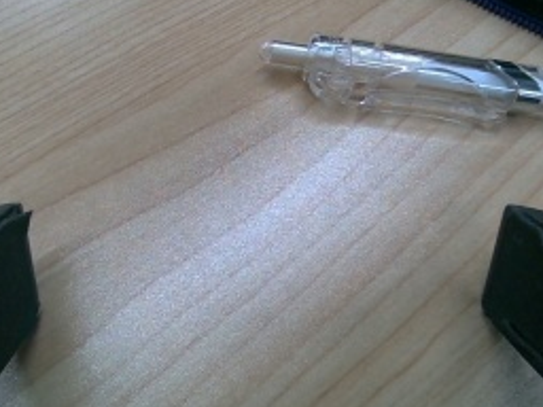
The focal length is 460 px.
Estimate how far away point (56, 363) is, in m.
0.092
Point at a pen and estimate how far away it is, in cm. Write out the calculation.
Location: (363, 75)
Edge pixels: (466, 121), (475, 60)
Size in the image = √((475 − 466)² + (121 − 60)²) = 62 px
True size ≈ 1.4 cm
Depth = focal length × true size ÷ size in the image = 460 × 1.4 ÷ 62 = 10.4 cm
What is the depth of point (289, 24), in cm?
12.8
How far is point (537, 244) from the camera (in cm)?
7.4
